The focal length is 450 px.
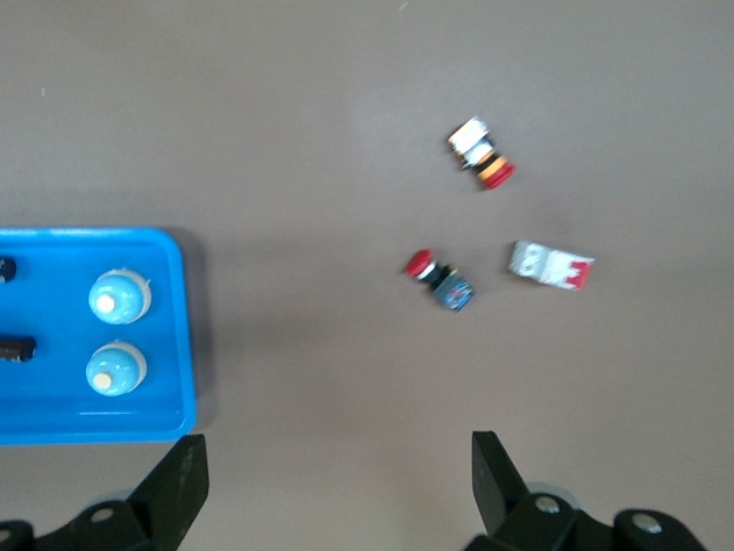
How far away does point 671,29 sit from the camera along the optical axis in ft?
1.613

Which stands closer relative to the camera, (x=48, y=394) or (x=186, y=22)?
(x=186, y=22)

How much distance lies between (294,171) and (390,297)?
0.187 meters

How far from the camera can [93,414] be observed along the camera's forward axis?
1.894ft

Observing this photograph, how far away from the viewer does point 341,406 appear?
0.582 m

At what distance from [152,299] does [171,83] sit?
0.824 feet

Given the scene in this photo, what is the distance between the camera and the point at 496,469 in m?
0.122

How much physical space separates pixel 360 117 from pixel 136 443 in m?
0.503

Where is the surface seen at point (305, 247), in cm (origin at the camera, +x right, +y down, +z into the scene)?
(-7.3, -3.4, 53.7)

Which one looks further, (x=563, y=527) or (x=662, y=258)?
(x=662, y=258)

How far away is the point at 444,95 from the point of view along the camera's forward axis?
50.3 cm

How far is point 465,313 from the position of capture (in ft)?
1.831

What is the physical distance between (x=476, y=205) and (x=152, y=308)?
410 mm

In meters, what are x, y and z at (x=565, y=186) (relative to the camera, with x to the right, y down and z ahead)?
(0.234, -0.105, 0.526)

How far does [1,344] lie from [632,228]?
2.520 ft

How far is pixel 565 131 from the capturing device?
51.3 cm

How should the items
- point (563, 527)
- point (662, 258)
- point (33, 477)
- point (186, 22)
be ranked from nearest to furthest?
1. point (563, 527)
2. point (186, 22)
3. point (662, 258)
4. point (33, 477)

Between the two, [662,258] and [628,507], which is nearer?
[662,258]

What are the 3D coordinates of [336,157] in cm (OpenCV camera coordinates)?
(-3.5, -13.5, 51.5)

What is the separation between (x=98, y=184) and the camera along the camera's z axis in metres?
0.517

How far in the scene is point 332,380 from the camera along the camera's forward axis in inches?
22.60

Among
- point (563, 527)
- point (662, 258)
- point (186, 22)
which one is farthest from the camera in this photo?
point (662, 258)

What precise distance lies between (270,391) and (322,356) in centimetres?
8.3
